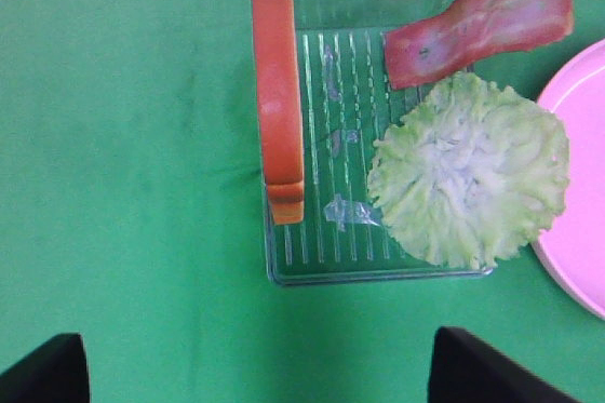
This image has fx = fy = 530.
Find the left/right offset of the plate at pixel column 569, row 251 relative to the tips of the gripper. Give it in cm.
That's 20.9 centimetres to the right.
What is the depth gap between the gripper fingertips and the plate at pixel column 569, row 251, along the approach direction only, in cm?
Approximately 22.2 centimetres.
